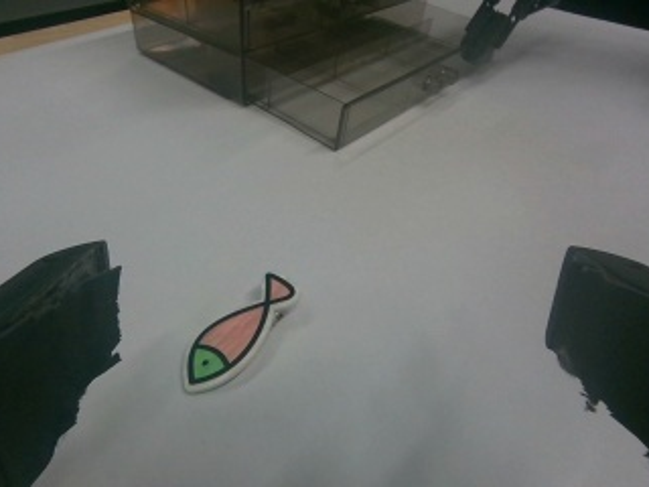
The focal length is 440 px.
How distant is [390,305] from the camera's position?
0.194 metres

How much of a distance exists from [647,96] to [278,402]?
1.332 feet

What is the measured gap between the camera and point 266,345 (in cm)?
17.2

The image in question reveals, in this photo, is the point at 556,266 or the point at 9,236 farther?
the point at 556,266

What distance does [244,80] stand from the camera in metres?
0.296

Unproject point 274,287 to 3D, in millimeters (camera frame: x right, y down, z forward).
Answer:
(-21, 18, 179)

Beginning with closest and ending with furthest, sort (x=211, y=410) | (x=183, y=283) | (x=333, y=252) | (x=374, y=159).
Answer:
(x=211, y=410) < (x=183, y=283) < (x=333, y=252) < (x=374, y=159)

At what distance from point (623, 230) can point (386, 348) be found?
162 mm

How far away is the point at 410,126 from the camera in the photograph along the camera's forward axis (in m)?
0.311

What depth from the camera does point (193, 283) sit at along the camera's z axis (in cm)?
19.0

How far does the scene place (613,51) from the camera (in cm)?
45.8

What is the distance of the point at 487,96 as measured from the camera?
0.358 metres

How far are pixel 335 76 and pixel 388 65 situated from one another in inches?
2.11

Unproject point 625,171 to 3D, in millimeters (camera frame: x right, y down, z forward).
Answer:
(191, -46, 295)

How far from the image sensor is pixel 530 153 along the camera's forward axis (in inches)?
11.80

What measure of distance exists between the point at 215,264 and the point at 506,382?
0.423 feet

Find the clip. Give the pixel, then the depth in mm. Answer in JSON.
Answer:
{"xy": [238, 335], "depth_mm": 165}

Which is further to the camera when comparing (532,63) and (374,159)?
(532,63)
